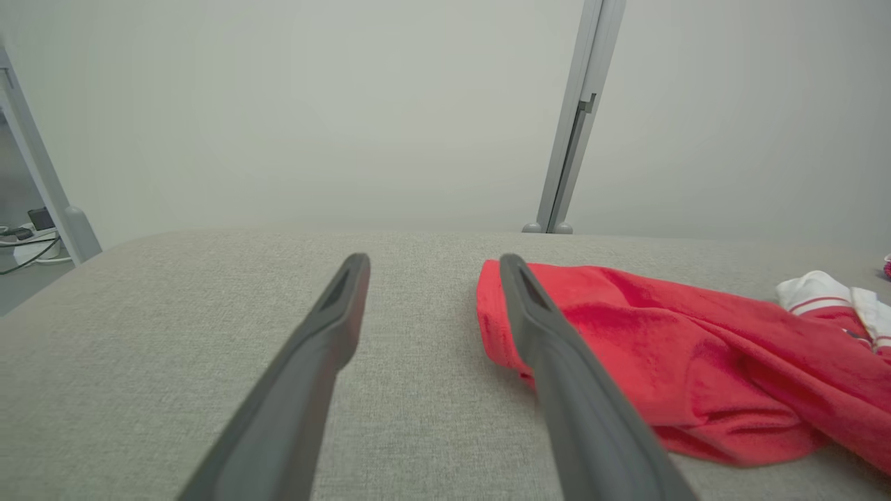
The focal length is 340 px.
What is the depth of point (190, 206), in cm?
67.9
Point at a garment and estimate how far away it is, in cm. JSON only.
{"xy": [747, 378], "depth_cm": 18.5}
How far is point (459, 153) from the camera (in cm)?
64.5
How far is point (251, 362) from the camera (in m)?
0.223
